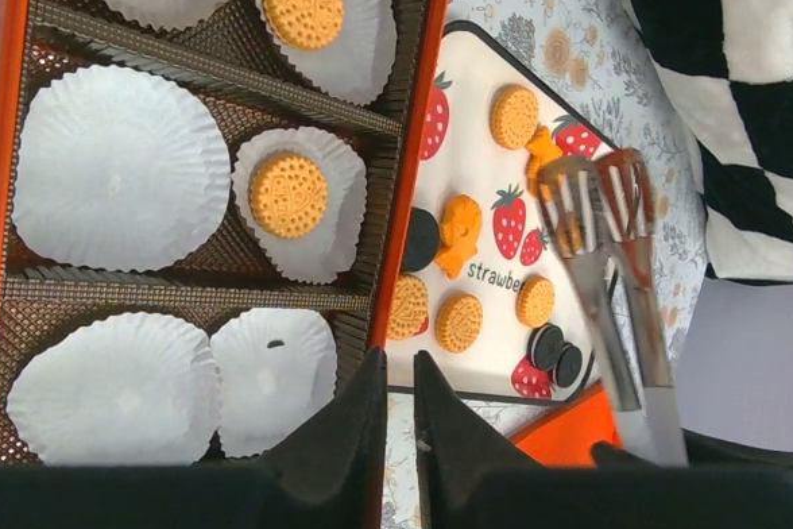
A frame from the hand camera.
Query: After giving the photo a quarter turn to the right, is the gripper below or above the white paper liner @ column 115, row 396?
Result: below
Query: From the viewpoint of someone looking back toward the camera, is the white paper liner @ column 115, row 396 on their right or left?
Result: right
